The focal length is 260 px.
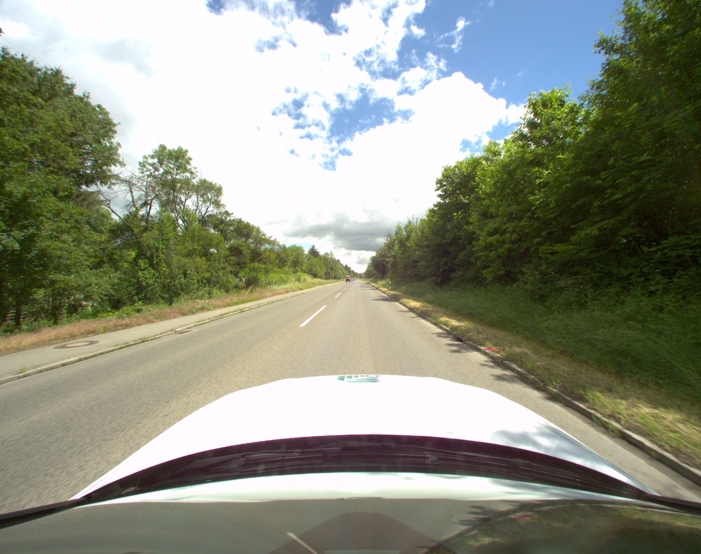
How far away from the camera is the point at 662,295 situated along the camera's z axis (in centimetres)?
593

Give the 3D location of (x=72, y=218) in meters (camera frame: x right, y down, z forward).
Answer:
(-8.78, -1.74, 8.14)

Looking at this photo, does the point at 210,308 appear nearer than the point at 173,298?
Yes

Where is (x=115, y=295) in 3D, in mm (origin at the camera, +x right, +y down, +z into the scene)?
(-12035, 988, 13167)

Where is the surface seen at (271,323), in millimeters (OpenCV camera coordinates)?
(-2945, 1684, 9216)

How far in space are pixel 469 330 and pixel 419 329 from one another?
1431 mm

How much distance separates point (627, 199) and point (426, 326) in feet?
18.6

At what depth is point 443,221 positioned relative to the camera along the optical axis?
18767mm

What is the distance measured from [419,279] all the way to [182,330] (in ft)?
83.2

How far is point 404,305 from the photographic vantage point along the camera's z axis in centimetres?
1409

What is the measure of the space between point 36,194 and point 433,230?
18080 mm

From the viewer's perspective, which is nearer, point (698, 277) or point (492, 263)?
point (698, 277)

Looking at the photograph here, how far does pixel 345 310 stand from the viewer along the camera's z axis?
12426 mm

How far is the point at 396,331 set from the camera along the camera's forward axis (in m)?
7.39

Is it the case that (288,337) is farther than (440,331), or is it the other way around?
(440,331)

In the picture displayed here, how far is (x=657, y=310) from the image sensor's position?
5.85 metres

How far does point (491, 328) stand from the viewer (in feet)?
24.4

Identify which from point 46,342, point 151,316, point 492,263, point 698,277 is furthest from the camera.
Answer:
point 492,263

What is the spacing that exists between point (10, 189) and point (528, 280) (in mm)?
15521

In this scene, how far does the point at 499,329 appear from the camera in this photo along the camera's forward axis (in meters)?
7.69

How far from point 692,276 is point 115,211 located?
25.8m

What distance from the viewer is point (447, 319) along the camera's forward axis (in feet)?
27.0

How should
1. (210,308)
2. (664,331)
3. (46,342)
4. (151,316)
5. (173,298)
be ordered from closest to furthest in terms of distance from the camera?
(664,331) → (46,342) → (151,316) → (210,308) → (173,298)
